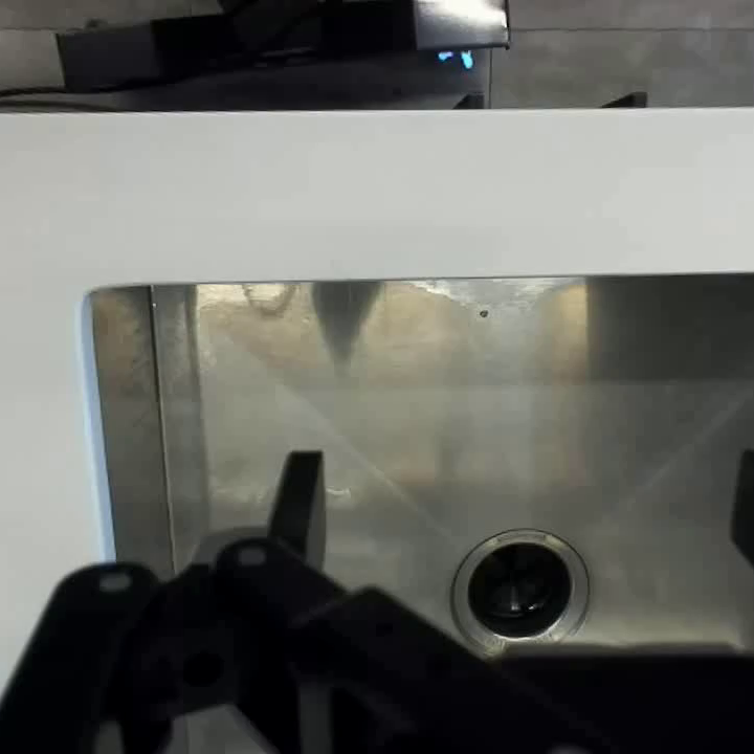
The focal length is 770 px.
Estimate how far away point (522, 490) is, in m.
0.619
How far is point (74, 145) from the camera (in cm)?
37.8
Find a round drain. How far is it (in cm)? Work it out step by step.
Location: (522, 582)
Endpoints: (452, 601), (587, 576)
Span in pixels = √((587 - 452)² + (601 - 576)²) = 137 px
Actual span ≈ 11.5 cm
Distance = focal length × actual span / span in pixels = 770 × 11.5 / 137 = 64.6 cm
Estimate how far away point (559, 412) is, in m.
0.603
